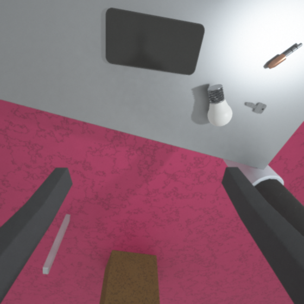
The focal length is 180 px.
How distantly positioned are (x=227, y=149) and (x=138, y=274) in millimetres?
1652

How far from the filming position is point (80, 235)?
61.04 inches

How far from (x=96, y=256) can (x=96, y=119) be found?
72.10 inches

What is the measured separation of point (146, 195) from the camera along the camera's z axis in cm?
133.1

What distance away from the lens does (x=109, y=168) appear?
117.6 cm

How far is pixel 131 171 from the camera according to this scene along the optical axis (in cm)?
120.0

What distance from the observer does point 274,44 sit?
0.971 feet

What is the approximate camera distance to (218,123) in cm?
32.5

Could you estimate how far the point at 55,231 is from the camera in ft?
4.937

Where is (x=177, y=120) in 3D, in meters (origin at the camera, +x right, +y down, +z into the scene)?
(0.052, -0.065, 0.359)

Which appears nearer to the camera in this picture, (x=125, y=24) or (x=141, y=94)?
(x=125, y=24)

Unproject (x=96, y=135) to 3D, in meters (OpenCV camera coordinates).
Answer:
(-0.331, -0.095, 1.046)

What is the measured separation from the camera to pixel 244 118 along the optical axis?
36.5cm

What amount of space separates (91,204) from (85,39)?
1.272 metres

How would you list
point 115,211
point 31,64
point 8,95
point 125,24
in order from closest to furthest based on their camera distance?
point 125,24, point 31,64, point 8,95, point 115,211

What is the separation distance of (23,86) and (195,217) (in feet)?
4.871

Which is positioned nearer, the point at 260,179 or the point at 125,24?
the point at 125,24
